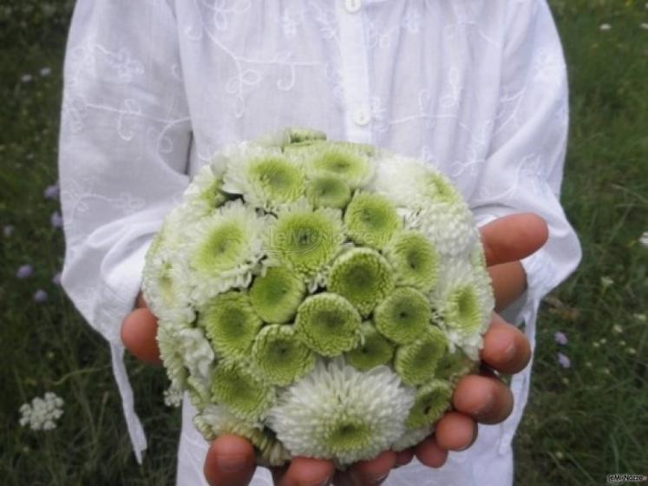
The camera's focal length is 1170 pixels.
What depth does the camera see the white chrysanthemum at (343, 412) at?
approx. 59.2cm

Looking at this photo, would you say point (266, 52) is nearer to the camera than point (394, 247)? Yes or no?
no

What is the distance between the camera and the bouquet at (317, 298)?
approx. 58.4cm

